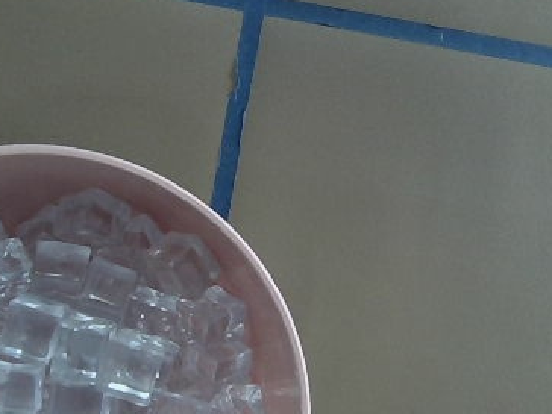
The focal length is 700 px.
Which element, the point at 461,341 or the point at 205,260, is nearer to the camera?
the point at 205,260

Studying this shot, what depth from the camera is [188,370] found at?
1.012 feet

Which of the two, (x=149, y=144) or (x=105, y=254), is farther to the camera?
(x=149, y=144)

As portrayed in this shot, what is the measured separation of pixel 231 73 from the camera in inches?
14.12

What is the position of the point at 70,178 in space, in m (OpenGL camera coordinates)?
(-0.083, 0.012, -0.285)

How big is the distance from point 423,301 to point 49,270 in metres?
0.183

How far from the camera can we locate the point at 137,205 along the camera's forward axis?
11.90 inches

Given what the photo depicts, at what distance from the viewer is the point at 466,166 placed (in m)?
0.361

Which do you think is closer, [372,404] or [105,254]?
[105,254]

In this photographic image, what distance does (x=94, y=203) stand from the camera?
302 mm

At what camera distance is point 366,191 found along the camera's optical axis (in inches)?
14.10

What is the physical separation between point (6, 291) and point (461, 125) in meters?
0.233

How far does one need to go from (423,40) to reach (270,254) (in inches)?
5.24

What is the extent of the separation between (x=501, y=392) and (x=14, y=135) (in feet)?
0.914

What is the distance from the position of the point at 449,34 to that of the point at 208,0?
0.123m

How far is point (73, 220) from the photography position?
0.305 meters

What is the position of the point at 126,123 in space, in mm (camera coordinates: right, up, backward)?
(-75, 41, -355)

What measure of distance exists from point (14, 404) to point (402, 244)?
0.651ft

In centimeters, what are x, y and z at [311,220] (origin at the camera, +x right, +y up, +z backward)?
(1.8, -0.7, -35.6)

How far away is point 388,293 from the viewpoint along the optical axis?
35.6 cm

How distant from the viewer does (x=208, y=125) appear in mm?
357
